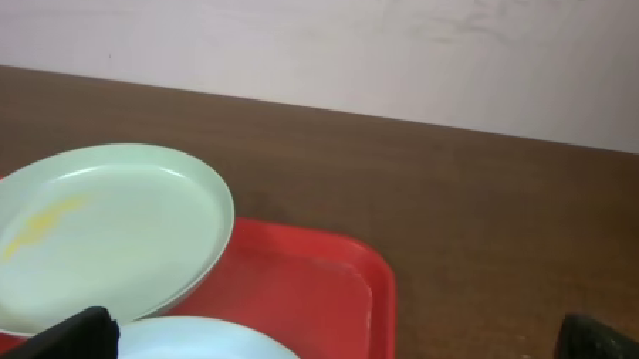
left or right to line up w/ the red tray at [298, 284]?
Left

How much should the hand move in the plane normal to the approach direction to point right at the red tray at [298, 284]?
0.027m left; 0.148m down

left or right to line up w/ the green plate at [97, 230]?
Left

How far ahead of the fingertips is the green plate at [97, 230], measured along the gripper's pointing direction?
0.220m

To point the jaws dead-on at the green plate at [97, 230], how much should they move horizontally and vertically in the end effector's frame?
0.180m left; 0.118m down

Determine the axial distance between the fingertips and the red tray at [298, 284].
0.197m

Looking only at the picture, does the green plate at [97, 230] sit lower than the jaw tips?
No

